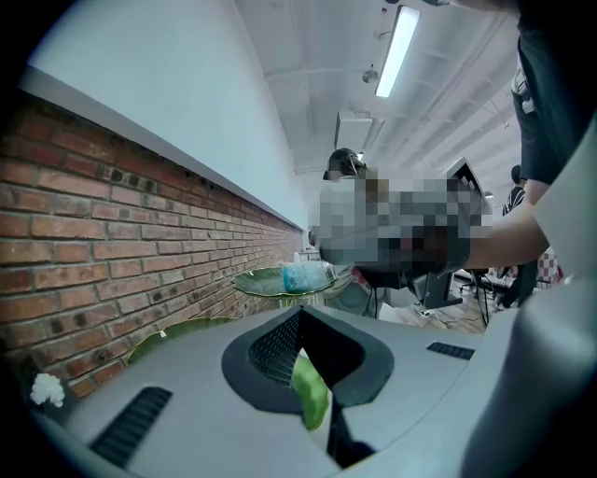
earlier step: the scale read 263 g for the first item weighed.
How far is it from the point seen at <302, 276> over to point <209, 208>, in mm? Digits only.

751

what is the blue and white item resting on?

a green leaf-shaped tray

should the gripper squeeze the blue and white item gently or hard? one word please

gently

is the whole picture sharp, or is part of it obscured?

part of it is obscured by a pixelated patch right of the middle.

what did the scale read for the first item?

it read 263 g.

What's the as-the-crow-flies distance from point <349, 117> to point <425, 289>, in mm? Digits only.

2509

